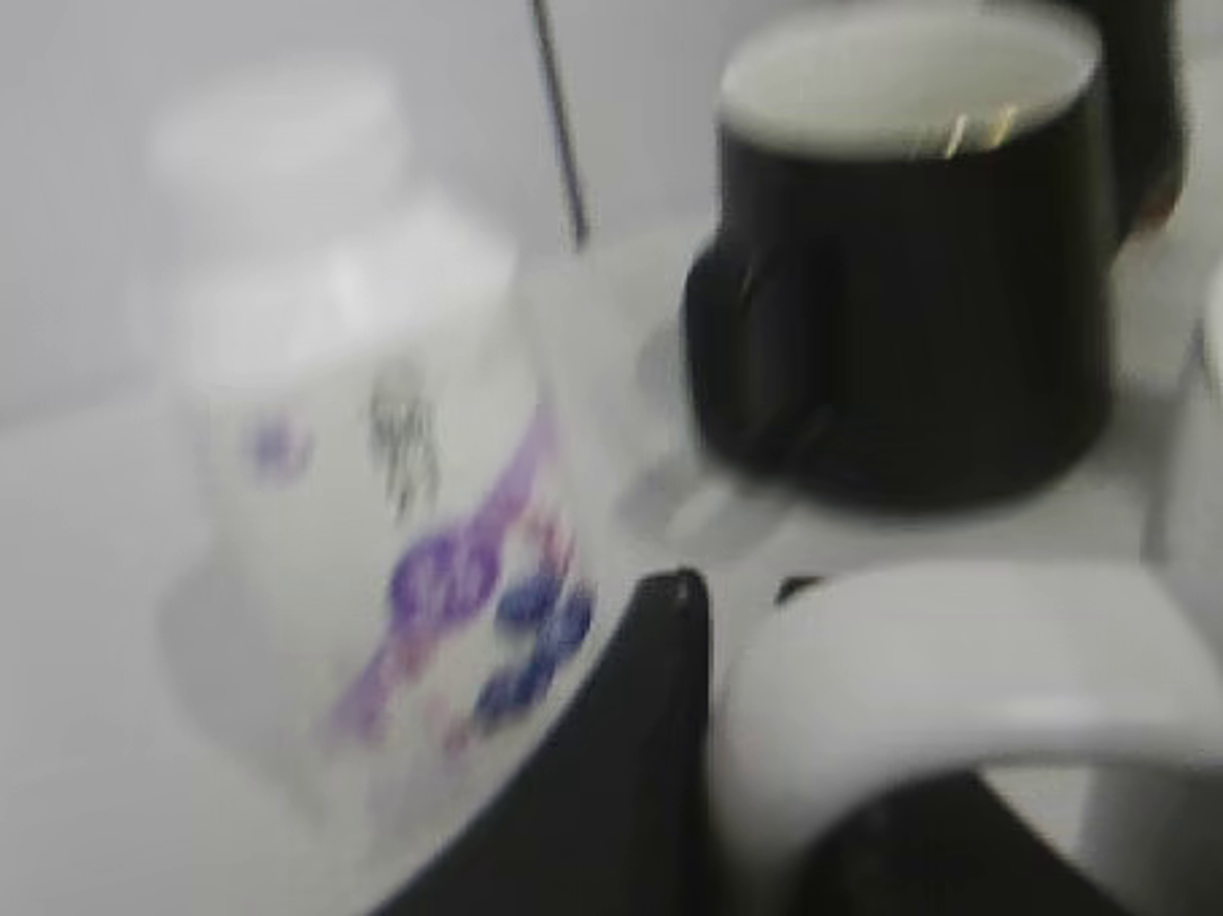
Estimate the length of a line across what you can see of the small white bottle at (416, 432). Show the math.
Actual size ≈ 5.1 cm
Opposite edges: (210, 492), (541, 396)
Apparent size = √((541 - 210)² + (492 - 396)²) = 345 px
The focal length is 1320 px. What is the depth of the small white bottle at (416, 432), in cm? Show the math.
Depth = focal length · actual size / apparent size = 1320 · 5.1 / 345 = 19.5 cm
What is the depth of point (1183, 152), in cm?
37.1
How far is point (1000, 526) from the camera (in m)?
0.281
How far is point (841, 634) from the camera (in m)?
0.077
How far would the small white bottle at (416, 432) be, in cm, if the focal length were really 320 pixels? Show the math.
Depth = focal length · actual size / apparent size = 320 · 5.1 / 345 = 4.7 cm
